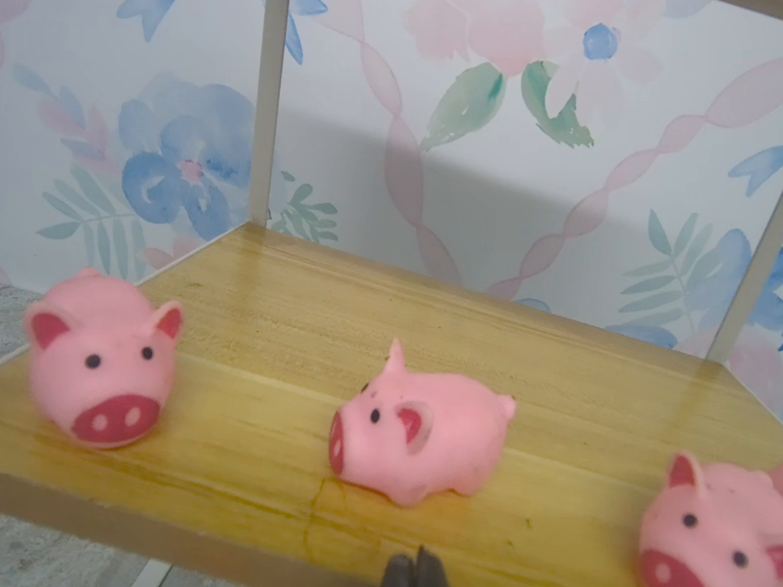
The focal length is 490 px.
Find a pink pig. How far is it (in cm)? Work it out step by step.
Pixel: (100, 340)
Endpoints: (65, 432), (125, 281)
Apparent size = √((125 − 65)² + (432 − 281)²) = 162 px
Real size ≈ 3.9 cm
Depth = focal length × real size ÷ apparent size = 490 × 3.9 ÷ 162 = 11.8 cm
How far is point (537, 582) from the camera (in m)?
0.118
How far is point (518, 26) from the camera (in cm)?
42.3
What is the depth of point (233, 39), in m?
0.427
